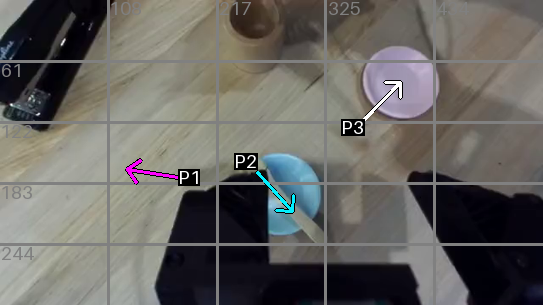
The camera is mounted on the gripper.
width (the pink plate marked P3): 80 millimetres
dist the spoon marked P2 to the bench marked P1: 170 millimetres
